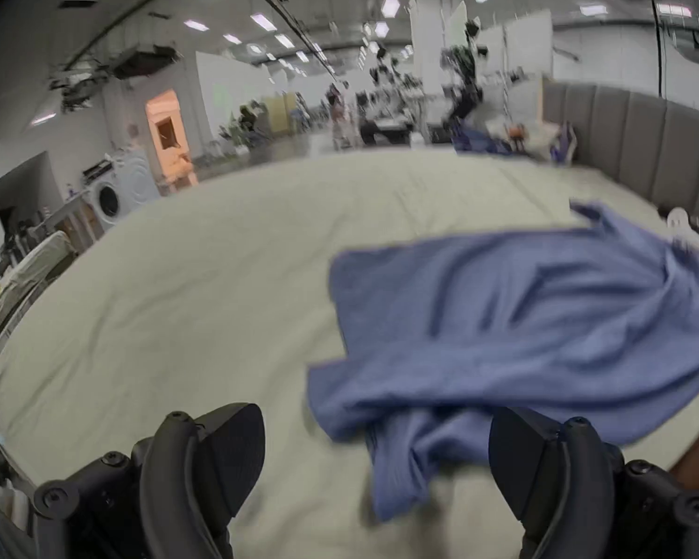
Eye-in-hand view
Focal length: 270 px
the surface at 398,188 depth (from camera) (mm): 523
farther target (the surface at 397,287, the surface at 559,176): surface at 559,176
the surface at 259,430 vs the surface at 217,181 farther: surface at 217,181
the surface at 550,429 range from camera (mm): 57
